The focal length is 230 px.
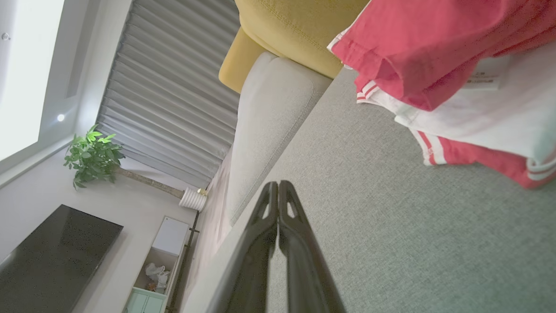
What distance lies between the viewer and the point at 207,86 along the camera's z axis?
3708mm

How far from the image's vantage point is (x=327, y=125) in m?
0.339

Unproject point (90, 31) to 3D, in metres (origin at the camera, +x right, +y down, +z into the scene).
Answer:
(-2.544, -1.699, 3.129)

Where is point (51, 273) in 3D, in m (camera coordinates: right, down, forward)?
(-2.100, 1.082, 1.981)

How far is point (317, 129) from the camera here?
36.5 cm

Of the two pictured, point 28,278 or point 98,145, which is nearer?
point 28,278

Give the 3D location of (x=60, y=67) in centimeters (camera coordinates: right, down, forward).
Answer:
(-277.4, -113.6, 290.4)

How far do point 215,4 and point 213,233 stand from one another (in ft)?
9.963

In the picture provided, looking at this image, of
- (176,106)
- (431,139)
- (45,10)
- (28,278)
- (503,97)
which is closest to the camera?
(503,97)

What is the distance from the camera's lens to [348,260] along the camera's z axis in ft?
0.637

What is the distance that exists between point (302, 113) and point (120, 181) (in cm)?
372.6

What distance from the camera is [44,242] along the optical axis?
2.175m

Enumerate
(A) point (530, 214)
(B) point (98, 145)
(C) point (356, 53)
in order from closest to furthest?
(A) point (530, 214) → (C) point (356, 53) → (B) point (98, 145)

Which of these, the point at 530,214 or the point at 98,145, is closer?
the point at 530,214

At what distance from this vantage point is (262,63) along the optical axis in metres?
2.111

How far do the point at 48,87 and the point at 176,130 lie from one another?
5.470 feet

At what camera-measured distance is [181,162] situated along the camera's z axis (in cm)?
418.1

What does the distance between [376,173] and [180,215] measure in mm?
3713

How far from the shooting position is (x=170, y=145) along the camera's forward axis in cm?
403.7

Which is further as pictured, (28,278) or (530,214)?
(28,278)

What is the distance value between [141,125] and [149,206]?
139.8 cm

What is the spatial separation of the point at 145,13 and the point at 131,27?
28.7cm

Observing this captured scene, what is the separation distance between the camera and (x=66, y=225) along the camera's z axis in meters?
2.424
